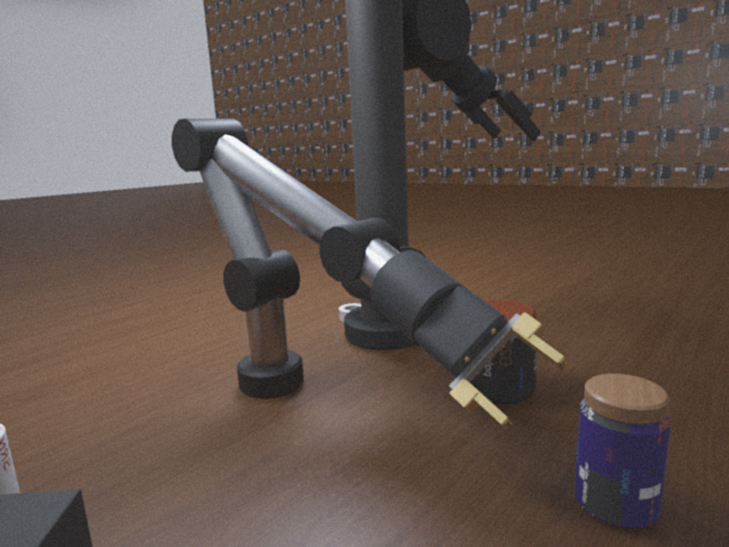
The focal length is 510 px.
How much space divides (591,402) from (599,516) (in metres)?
0.09

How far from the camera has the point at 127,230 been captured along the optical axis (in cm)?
213.1

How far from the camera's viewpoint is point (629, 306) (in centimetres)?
91.5

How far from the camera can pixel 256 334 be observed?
24.71 inches

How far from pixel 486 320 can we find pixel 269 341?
0.29 m

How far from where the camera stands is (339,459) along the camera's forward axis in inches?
19.82

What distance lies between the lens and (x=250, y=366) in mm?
642

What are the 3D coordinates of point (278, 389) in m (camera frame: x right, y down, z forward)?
(-0.107, 0.144, 0.628)

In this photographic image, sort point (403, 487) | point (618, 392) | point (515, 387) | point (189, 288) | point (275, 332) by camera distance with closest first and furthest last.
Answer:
1. point (618, 392)
2. point (403, 487)
3. point (515, 387)
4. point (275, 332)
5. point (189, 288)

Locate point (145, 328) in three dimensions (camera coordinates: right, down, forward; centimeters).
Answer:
(-39.2, 9.9, 90.7)

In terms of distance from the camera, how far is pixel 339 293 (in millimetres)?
1078

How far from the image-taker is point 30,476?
0.50 metres

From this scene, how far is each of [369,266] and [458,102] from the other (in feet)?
1.39

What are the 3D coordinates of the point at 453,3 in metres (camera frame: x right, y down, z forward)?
(0.128, -0.389, 0.730)

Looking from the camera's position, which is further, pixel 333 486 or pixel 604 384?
pixel 333 486

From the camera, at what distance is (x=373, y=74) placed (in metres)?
0.69

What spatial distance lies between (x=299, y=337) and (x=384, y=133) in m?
0.35

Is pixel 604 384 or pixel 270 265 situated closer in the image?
pixel 604 384

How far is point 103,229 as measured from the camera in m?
2.19

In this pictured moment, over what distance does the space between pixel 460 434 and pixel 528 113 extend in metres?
0.54

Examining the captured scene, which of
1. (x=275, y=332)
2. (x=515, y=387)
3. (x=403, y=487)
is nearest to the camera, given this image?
(x=403, y=487)

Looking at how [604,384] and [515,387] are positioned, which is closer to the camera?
[604,384]

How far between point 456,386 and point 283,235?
57.14 inches
